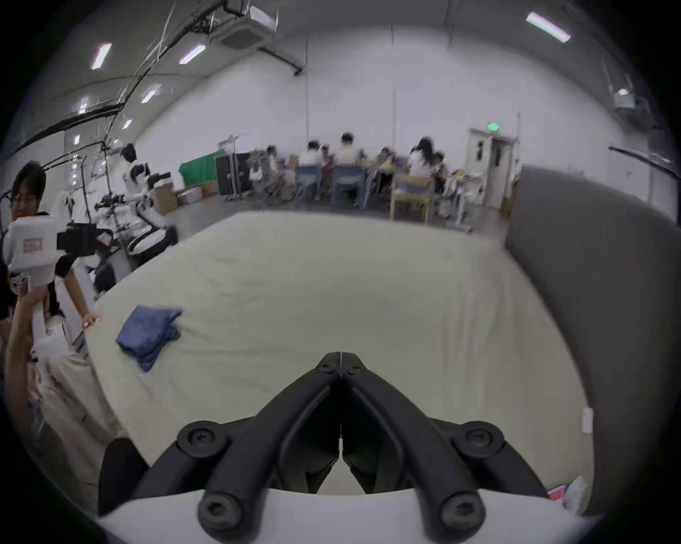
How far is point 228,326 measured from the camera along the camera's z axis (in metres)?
0.494

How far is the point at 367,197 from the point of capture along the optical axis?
336.6 cm

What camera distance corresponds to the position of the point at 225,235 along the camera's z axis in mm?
1092

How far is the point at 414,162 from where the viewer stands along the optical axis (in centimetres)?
233.6

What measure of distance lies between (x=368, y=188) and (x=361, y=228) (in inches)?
97.78

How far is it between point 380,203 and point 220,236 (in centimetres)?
351.6

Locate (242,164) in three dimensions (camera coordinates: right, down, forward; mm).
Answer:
(-2623, -2913, 4520)

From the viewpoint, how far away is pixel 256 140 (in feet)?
18.798

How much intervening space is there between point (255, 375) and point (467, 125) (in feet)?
21.330

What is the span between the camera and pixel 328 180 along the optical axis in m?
3.516

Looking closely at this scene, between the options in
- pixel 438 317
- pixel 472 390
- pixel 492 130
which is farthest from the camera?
pixel 492 130

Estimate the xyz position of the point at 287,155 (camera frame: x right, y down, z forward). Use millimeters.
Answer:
(-1752, -3842, 5786)

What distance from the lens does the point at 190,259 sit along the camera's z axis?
83.1 cm

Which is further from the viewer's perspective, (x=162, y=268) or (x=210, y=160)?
(x=210, y=160)

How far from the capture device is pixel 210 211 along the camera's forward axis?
4096 mm

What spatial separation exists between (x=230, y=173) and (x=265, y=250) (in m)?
4.971

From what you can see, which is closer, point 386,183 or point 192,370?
point 192,370
